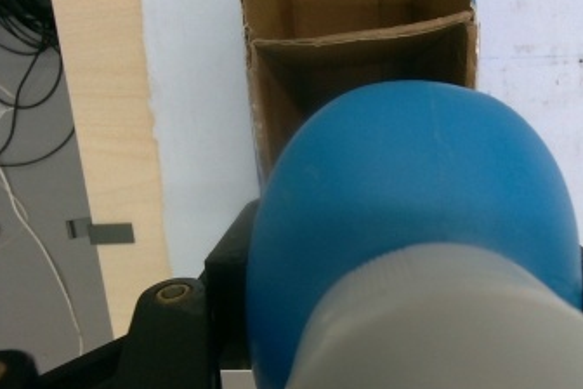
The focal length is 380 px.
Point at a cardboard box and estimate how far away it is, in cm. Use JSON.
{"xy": [337, 39], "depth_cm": 16.8}
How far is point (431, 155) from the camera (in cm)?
8.2
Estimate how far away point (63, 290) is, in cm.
108.2
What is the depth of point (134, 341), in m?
0.07
